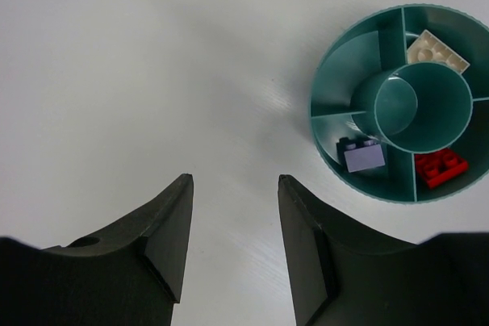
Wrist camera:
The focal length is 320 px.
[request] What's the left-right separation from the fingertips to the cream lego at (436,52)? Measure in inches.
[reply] 6.8 in to the right
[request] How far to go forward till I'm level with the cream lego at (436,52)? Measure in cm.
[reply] about 14.9 cm
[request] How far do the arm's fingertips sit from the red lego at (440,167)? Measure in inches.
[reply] about 7.4 in
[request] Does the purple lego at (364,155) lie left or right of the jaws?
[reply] right
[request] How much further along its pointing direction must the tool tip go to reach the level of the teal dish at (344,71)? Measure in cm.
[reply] about 16.7 cm
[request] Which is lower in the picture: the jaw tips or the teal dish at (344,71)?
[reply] the jaw tips
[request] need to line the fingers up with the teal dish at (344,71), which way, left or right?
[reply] right
